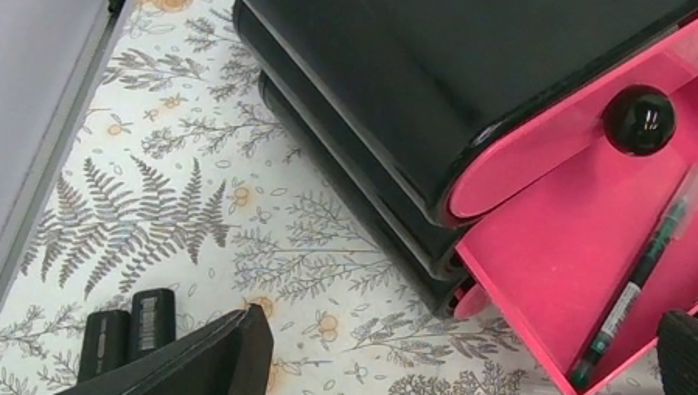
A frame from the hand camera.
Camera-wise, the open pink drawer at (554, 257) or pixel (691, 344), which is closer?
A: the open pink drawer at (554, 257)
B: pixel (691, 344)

B

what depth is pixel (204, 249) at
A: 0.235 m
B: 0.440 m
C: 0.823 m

B

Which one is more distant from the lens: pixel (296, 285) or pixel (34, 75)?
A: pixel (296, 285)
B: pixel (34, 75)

B

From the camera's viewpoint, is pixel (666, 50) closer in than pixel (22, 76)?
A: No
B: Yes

B

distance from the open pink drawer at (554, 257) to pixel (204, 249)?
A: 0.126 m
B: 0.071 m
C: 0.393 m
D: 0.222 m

D

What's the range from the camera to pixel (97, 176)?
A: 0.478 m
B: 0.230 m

A

